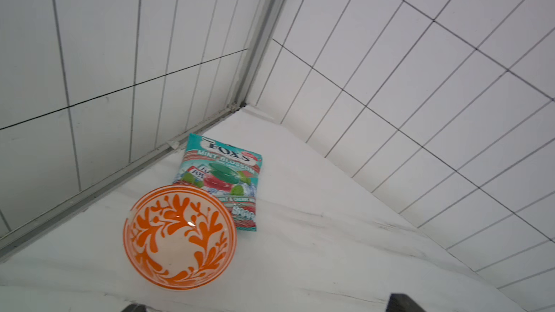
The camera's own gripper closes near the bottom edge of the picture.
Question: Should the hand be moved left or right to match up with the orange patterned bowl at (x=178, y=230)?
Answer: left

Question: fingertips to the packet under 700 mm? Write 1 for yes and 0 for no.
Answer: 1

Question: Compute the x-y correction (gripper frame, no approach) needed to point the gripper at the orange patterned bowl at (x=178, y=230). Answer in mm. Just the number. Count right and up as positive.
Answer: (-88, -93)

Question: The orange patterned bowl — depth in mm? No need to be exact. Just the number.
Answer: 282

